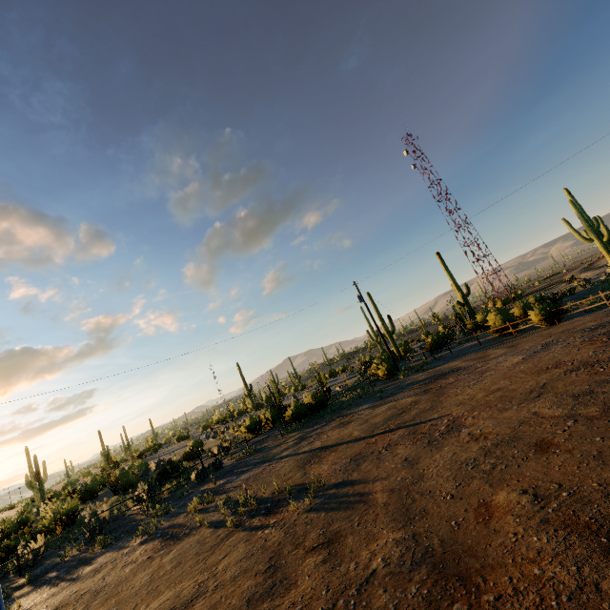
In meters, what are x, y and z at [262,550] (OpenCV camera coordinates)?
(-0.88, 5.09, 6.32)

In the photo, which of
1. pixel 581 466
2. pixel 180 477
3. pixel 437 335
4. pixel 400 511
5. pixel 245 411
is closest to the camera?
pixel 581 466

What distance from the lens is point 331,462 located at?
9961 mm

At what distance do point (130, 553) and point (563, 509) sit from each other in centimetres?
1196

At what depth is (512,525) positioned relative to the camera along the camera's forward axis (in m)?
4.04

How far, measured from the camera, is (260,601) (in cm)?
477

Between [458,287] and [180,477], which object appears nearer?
[180,477]

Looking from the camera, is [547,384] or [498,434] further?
[547,384]

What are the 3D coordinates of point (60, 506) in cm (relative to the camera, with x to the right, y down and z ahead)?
(-1462, 1205, 1823)

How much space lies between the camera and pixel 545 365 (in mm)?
9891

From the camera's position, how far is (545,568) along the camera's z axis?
3244mm

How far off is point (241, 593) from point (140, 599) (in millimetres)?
3218

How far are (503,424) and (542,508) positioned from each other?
332cm

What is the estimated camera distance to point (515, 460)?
548 centimetres

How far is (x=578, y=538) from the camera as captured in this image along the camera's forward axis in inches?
134

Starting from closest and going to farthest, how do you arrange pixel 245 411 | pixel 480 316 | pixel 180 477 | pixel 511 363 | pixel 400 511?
pixel 400 511
pixel 511 363
pixel 180 477
pixel 480 316
pixel 245 411

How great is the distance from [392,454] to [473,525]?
4076 mm

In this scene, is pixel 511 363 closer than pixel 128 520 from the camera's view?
Yes

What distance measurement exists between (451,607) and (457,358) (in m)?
18.9

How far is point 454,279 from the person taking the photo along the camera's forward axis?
32750 millimetres

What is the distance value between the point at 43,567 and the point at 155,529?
20.3 ft

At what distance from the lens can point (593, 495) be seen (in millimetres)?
3924

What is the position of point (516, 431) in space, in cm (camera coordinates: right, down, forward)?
(450, 269, 650)
